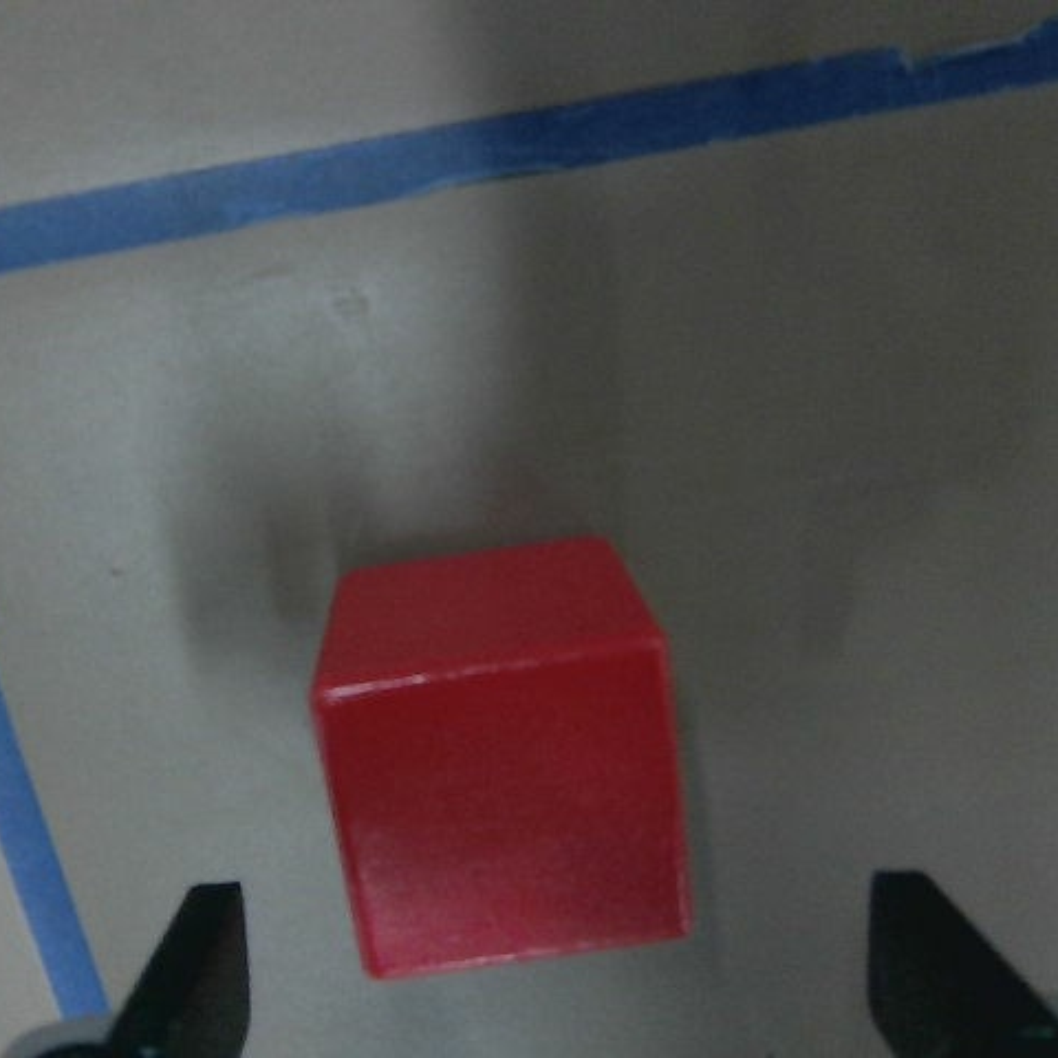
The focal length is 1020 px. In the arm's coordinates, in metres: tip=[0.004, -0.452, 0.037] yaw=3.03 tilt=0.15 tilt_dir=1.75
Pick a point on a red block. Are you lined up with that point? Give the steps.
Red block: at (497, 715)
Spot straight below the gripper: (550, 899)
Gap right in the image ≈ -0.008 m
Gap up in the image ≈ 0.036 m
Image right, in the arm's axes = (cos(yaw), sin(yaw)) = (cos(3.03), sin(3.03)) = (-0.994, 0.111)
Image up, in the arm's axes = (-sin(yaw), cos(yaw)) = (-0.111, -0.994)
Move = gap right × image right + gap up × image up = -0.008 × (-0.994, 0.111) + 0.036 × (-0.111, -0.994) = (0.004, -0.037) m
New position = tip + move = (0.004, -0.452) + (0.004, -0.037) = (0.008, -0.489) m
Distance to move = √(0.004² + (-0.037)²) = 0.037 m
Lined up (within 0.02 m)? 0.037 ≥ 0.02, so no
